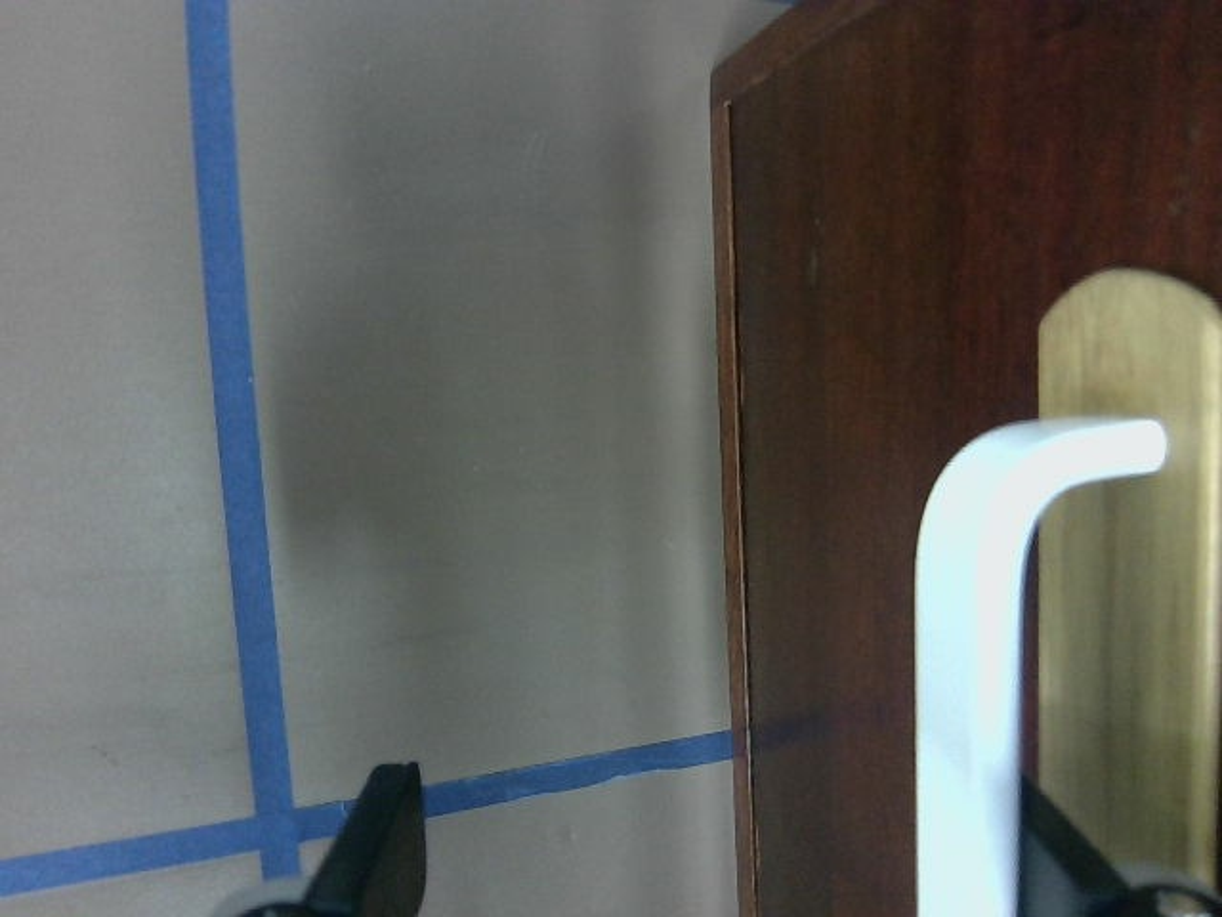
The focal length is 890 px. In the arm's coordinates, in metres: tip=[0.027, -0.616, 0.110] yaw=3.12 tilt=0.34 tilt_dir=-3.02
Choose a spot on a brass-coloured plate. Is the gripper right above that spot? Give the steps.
Brass-coloured plate: at (1125, 574)
Going straight down, the gripper lands at: (535, 630)
Error right in the picture ≈ 0.052 m
Error up in the picture ≈ 0.041 m
Picture right, in the arm's axes = (cos(yaw), sin(yaw)) = (cos(3.12), sin(3.12)) = (-1.000, 0.022)
Picture up, in the arm's axes = (-sin(yaw), cos(yaw)) = (-0.022, -1.000)
Move = error right × picture right + error up × picture up = 0.052 × (-1.000, 0.022) + 0.041 × (-0.022, -1.000) = (-0.053, -0.040) m
Target = tip + move = (0.027, -0.616) + (-0.053, -0.040) = (-0.026, -0.656) m
Distance to move = √((-0.053)² + (-0.040)²) = 0.066 m
Lined up (within 0.02 m)? 0.066 ≥ 0.02, so no
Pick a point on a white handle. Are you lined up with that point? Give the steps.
White handle: at (972, 648)
Going straight down, the gripper lands at: (535, 630)
Error right in the picture ≈ 0.026 m
Error up in the picture ≈ 0.033 m (as if seen from straight overhead; perspective puts the point's pixel below the landing spot)
Picture right, in the arm's axes = (cos(yaw), sin(yaw)) = (cos(3.12), sin(3.12)) = (-1.000, 0.022)
Picture up, in the arm's axes = (-sin(yaw), cos(yaw)) = (-0.022, -1.000)
Move = error right × picture right + error up × picture up = 0.026 × (-1.000, 0.022) + 0.033 × (-0.022, -1.000) = (-0.027, -0.032) m
Target = tip + move = (0.027, -0.616) + (-0.027, -0.032) = (0.000, -0.648) m
Distance to move = √((-0.027)² + (-0.032)²) = 0.042 m
Lined up (within 0.02 m)? 0.042 ≥ 0.02, so no
